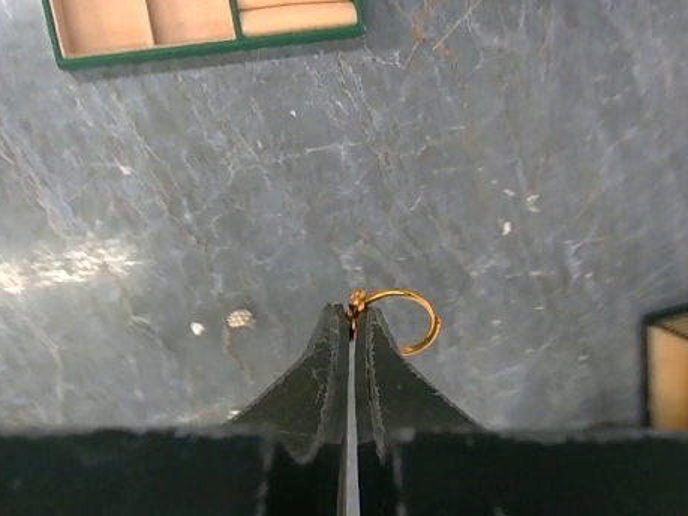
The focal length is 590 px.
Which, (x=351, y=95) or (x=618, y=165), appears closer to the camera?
(x=351, y=95)

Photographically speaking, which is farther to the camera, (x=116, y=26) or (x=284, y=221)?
(x=284, y=221)

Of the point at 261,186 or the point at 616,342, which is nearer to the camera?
the point at 261,186

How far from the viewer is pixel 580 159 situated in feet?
1.254

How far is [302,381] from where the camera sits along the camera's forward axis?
0.098 metres

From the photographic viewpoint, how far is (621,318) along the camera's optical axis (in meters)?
0.417

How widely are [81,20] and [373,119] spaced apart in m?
0.162

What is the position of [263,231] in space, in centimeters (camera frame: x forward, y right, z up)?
(34.4, -4.7, 1.6)

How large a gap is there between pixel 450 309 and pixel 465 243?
44 millimetres

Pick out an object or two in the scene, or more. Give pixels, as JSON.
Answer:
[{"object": "thin gold hoop", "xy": [408, 318]}]

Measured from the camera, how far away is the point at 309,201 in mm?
346

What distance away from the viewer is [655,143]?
39.3 cm

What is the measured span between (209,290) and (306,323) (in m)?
0.062

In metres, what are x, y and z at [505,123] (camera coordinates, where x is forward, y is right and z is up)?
(0.364, 0.102, 0.085)

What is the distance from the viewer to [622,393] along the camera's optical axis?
43.2cm

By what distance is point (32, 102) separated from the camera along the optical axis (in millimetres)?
301

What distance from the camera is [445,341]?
387 millimetres

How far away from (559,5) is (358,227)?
0.614 ft
